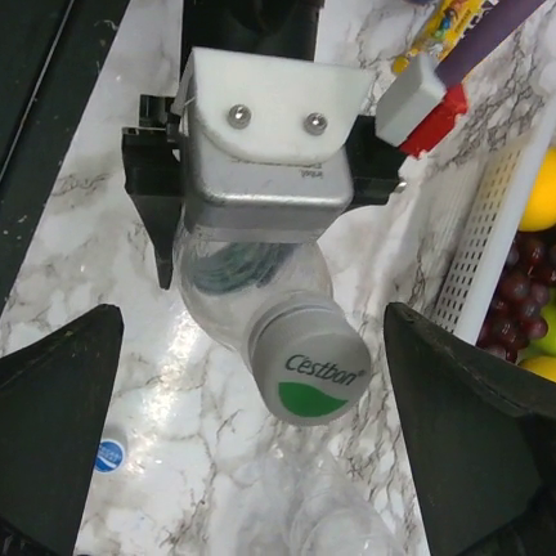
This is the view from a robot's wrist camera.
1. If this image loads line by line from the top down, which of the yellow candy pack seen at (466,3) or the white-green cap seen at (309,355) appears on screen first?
the yellow candy pack
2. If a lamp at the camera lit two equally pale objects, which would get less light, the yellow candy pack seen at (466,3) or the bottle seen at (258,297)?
the yellow candy pack
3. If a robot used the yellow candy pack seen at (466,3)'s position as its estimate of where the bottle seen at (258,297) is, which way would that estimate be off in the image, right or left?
right
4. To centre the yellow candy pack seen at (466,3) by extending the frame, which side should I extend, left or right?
right
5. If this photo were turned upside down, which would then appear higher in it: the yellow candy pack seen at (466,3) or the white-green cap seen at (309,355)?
the white-green cap
